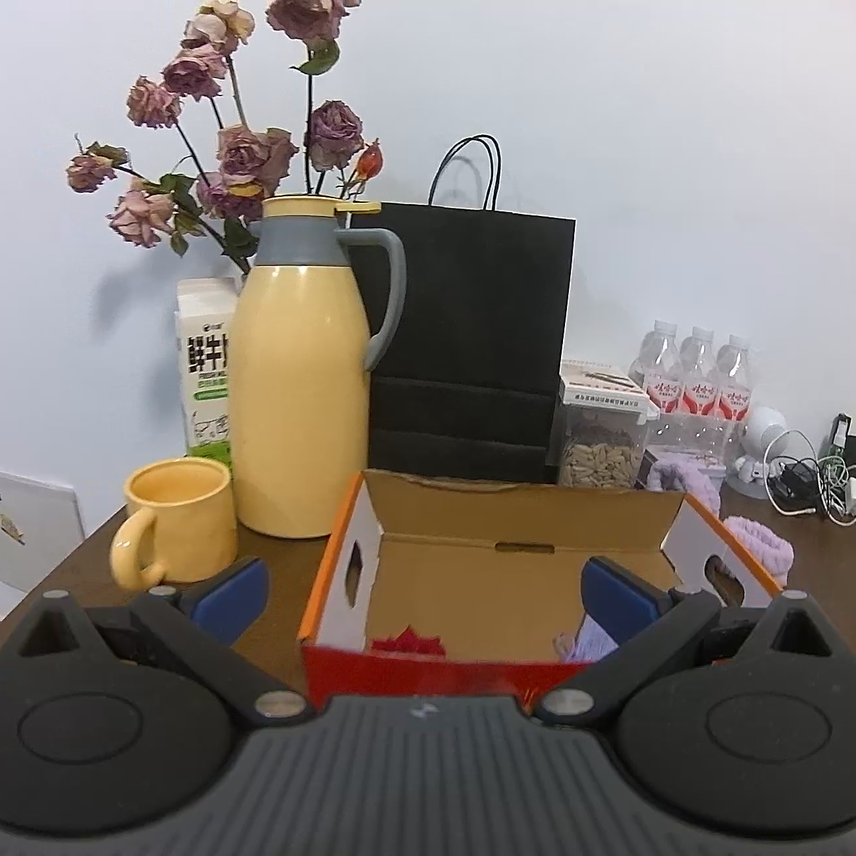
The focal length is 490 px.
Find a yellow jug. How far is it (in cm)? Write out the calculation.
Pixel: (304, 409)
Edges: (228, 348), (368, 380)
Size in the image = √((368 - 228)² + (380 - 348)²) = 144 px
True size ≈ 13.2 cm
Distance = focal length × true size / size in the image = 490 × 13.2 / 144 = 44.9 cm
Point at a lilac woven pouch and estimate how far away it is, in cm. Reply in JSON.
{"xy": [587, 639], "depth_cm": 33.7}
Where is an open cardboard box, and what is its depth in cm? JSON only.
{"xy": [528, 501], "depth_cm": 45.2}
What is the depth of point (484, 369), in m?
0.551
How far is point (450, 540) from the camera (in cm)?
46.7
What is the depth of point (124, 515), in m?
0.451
